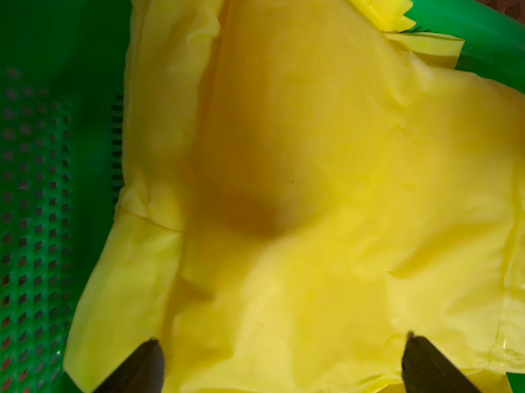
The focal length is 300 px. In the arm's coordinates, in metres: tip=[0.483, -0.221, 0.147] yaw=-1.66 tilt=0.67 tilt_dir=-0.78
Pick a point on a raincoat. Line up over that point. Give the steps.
Raincoat: pixel (323, 194)
Spot straight below the gripper: (240, 305)
Offset right in the image: about 0.036 m
Offset up in the image: about 0.046 m
Image right, in the arm's axes = (cos(yaw), sin(yaw)) = (cos(-1.66), sin(-1.66)) = (-0.089, -0.996)
Image up, in the arm's axes = (-sin(yaw), cos(yaw)) = (0.996, -0.089)
Move = offset right * image right + offset up * image up = 0.036 * (-0.089, -0.996) + 0.046 * (0.996, -0.089) = (0.043, -0.040) m
Target = tip + move = (0.483, -0.221) + (0.043, -0.040) = (0.526, -0.261) m
Distance to move = sqrt(0.043^2 + (-0.040)^2) = 0.059 m
Lined up before moving (within 0.02 m)? 0.059 >= 0.02, so no
